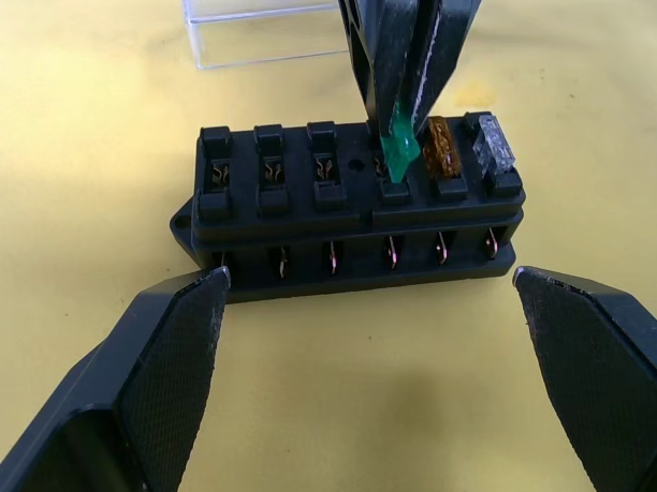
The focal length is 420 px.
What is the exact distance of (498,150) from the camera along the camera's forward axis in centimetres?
12.9

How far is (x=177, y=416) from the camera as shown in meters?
0.071

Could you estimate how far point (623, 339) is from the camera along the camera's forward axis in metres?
0.065

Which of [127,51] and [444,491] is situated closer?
[444,491]

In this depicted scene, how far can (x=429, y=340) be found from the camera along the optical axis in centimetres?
13.6

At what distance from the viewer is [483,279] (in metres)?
0.149

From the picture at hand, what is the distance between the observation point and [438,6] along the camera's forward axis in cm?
8.7

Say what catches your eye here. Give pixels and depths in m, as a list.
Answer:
- fuse box (354, 211): 0.124 m
- green fuse (398, 154): 0.118 m

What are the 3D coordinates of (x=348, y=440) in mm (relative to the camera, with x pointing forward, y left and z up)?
(118, -6, -55)

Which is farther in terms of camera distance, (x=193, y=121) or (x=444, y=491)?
(x=193, y=121)

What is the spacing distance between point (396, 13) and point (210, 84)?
0.124 meters

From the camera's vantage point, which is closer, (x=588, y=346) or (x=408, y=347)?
(x=588, y=346)

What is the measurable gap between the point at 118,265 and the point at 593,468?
14.2 cm

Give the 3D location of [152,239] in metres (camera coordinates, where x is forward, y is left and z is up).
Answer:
(0.151, 0.063, 0.002)

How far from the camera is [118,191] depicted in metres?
0.160

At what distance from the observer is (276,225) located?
0.122 meters

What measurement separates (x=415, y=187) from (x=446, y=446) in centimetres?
7.6

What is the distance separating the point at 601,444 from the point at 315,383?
7.6 cm
